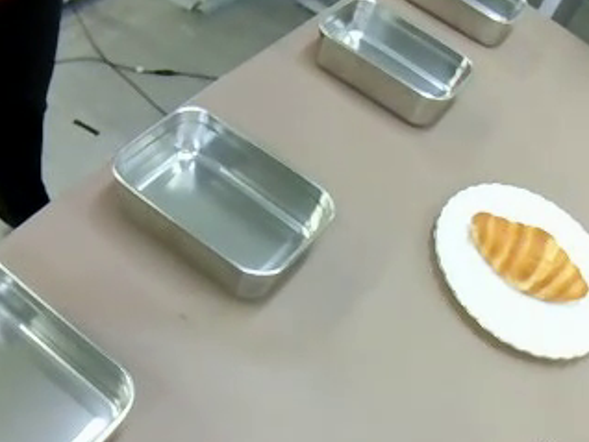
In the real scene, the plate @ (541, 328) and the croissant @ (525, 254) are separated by 82 mm, point to point.
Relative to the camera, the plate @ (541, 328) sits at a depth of 657 mm.
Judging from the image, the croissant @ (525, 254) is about 135 mm long.
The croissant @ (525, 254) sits 682 mm from the camera.
